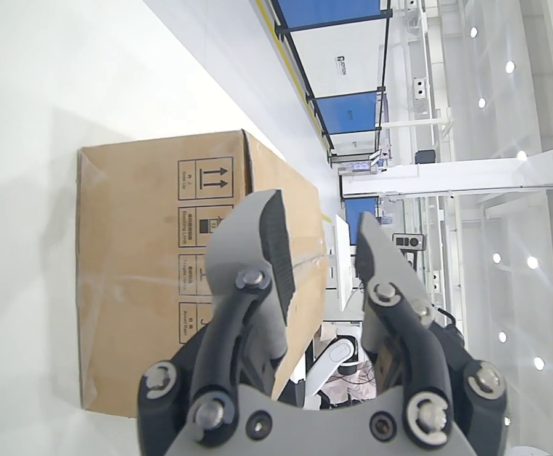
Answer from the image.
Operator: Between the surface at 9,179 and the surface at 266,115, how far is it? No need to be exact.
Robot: The segment joining the surface at 266,115 and the surface at 9,179 has a length of 2.6 m.
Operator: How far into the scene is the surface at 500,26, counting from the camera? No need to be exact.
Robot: In camera coordinates, the surface at 500,26 has a depth of 4.3 m.
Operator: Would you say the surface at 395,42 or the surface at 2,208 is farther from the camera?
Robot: Measured from the camera, the farther of the surface at 395,42 and the surface at 2,208 is the surface at 395,42.
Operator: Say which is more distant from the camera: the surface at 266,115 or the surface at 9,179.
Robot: Comparing how far the surface at 266,115 and the surface at 9,179 are from the camera, the farther is the surface at 266,115.
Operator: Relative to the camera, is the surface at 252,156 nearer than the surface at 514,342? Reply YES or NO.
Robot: YES
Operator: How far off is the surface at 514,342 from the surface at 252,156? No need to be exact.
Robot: Going straight from the surface at 252,156 to the surface at 514,342 covers 6.7 m.
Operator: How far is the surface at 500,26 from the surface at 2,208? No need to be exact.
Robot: Measured in 3D, the distance from the surface at 500,26 to the surface at 2,208 is 6.7 m.
